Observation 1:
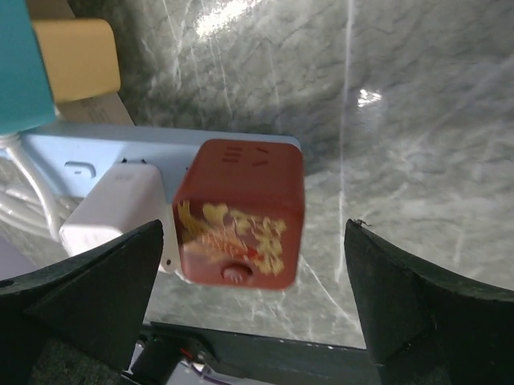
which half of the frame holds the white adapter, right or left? left
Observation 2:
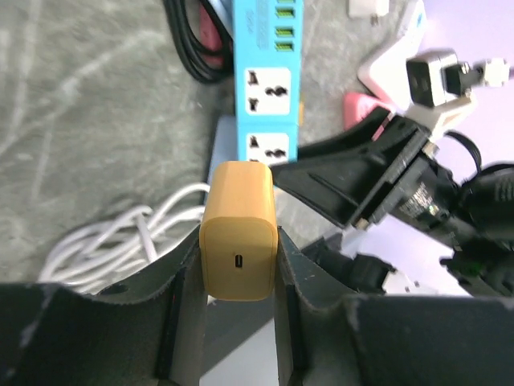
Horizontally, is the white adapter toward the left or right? right
